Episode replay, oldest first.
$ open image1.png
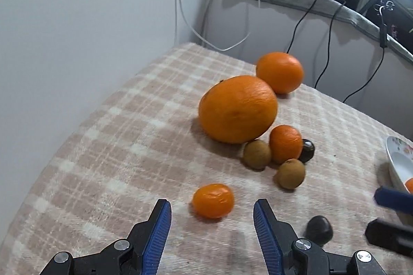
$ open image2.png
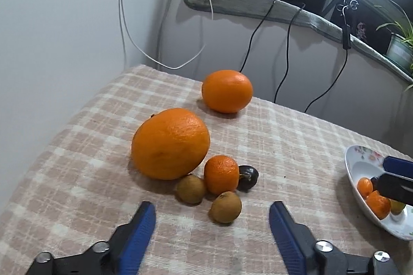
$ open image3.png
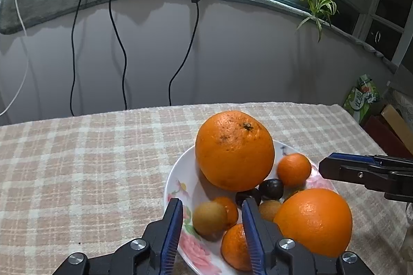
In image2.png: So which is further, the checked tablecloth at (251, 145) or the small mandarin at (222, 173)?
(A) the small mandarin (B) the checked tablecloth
(B)
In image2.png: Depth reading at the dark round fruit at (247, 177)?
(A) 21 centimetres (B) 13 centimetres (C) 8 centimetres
(A)
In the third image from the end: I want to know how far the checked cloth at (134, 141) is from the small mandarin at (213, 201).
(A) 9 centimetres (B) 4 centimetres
(A)
